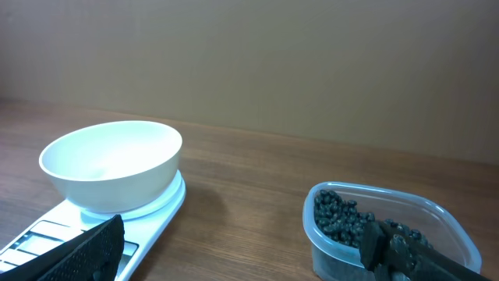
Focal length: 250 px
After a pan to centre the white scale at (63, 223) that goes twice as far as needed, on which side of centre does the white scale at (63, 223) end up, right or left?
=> right
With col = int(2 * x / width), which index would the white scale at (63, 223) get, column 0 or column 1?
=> column 0
